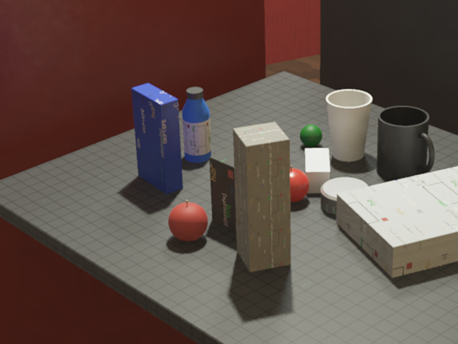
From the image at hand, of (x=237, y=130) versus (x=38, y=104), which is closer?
(x=237, y=130)

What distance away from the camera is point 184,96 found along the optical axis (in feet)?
8.18

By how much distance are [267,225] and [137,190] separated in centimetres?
36.7

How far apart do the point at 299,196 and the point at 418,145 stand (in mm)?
234

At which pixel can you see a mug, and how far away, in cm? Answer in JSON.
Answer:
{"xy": [403, 143], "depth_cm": 204.9}

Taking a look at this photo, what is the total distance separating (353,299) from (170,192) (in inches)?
18.17

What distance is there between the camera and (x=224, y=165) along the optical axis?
6.281ft

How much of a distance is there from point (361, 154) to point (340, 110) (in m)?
0.11

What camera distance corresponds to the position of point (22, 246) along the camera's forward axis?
2.33 meters

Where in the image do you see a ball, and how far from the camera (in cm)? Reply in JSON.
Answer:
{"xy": [310, 135], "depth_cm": 220.1}

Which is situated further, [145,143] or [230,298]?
[145,143]

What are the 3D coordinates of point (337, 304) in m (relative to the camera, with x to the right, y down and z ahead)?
(0.162, 0.198, 1.744)

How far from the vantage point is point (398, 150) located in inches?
81.00

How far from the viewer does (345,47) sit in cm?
258.5

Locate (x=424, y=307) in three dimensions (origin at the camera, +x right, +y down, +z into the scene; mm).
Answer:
(290, 200, 1732)

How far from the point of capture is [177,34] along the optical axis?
2422mm

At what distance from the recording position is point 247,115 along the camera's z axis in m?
2.37

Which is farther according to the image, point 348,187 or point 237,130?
point 348,187

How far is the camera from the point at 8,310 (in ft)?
7.72
